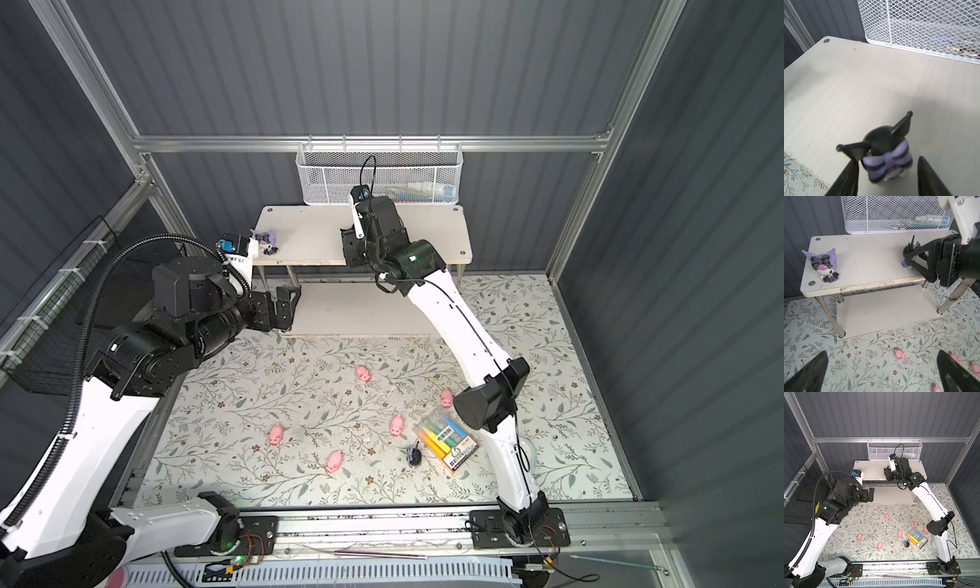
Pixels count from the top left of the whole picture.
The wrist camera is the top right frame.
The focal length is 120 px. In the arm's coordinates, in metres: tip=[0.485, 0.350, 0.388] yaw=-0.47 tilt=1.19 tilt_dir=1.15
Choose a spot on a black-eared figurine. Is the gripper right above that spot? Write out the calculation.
Black-eared figurine: at (882, 141)
Where the gripper would land: (886, 162)
Offset right in the image: about 0.000 m
Offset up in the image: about 0.008 m
Image right, in the arm's axes = (cos(yaw), sin(yaw)) = (cos(-0.47), sin(-0.47)) = (0.892, -0.453)
Image up, in the arm's axes = (-sin(yaw), cos(yaw)) = (0.453, 0.892)
Move = offset right * image right + offset up * image up = 0.000 * (0.892, -0.453) + 0.008 * (0.453, 0.892) = (0.004, 0.007) m
Goal = tip + move = (0.485, 0.350) + (0.004, 0.007) = (0.489, 0.357) m
Distance to move = sqrt(0.004^2 + 0.007^2) = 0.008 m
Lined up (within 0.02 m)? 0.008 < 0.02, so yes
